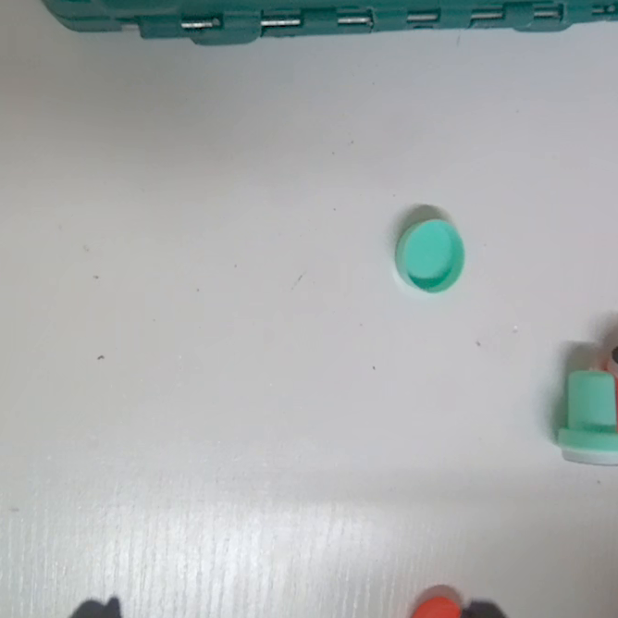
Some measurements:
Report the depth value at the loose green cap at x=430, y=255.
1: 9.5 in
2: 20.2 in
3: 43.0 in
1
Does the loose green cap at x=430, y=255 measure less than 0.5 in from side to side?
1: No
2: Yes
1
